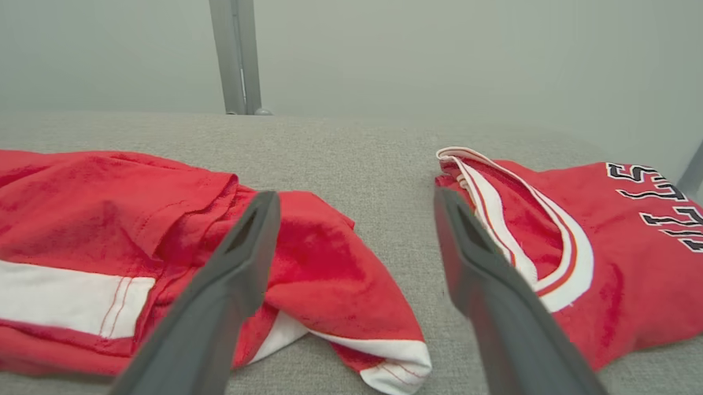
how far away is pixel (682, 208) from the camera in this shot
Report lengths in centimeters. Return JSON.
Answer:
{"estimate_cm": 30.3}
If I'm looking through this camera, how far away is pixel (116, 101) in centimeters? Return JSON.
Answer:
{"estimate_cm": 73.2}
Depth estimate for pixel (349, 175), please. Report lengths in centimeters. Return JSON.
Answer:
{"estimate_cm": 33.6}
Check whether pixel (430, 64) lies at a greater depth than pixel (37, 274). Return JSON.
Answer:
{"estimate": true}
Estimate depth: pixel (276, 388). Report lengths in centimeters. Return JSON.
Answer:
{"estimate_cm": 19.1}
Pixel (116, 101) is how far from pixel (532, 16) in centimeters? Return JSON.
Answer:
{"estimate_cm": 79.3}
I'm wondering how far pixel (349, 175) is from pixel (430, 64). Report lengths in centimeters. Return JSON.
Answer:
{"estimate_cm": 45.9}
